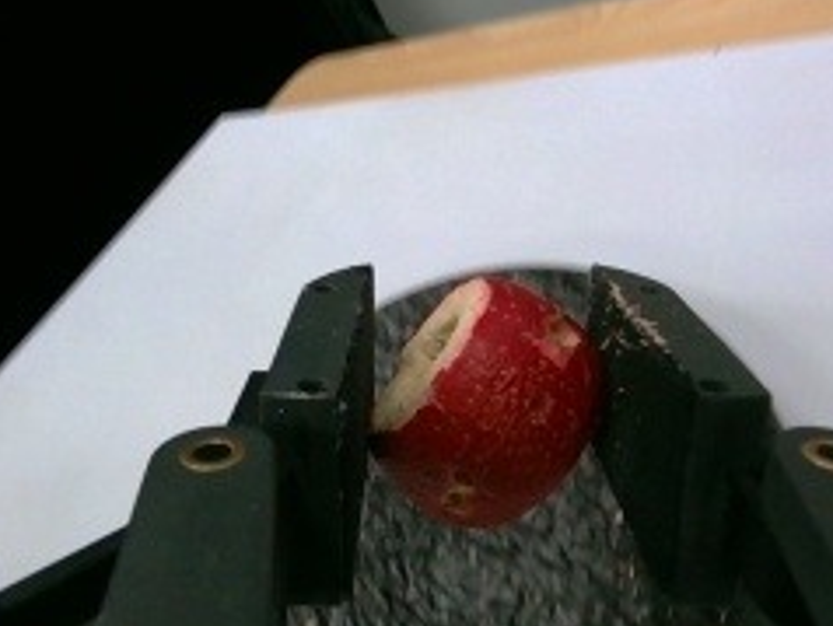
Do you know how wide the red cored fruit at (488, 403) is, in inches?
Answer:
0.9 inches.
